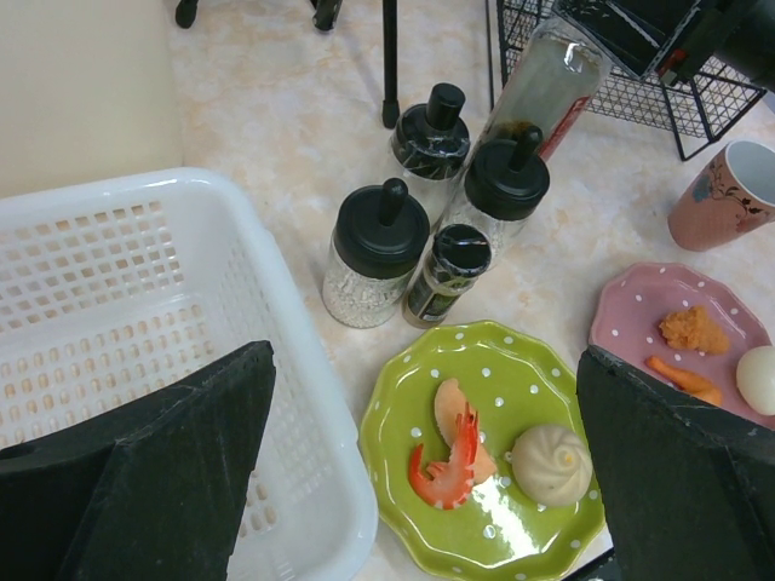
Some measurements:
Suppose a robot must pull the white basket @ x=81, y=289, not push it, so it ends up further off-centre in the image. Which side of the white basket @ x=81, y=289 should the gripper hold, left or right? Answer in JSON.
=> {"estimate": "left"}
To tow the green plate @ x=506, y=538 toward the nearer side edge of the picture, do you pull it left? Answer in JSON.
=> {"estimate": "no"}
